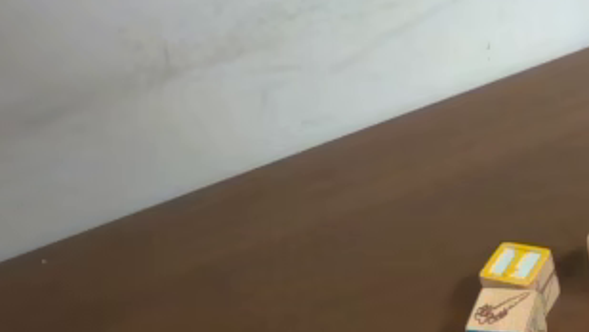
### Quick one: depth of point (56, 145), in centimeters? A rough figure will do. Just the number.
65

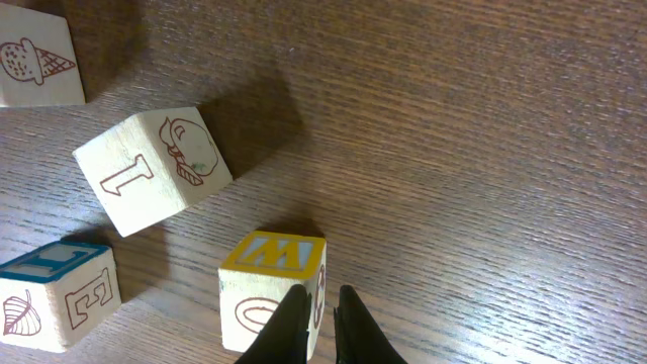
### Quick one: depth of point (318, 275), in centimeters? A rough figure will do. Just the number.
11

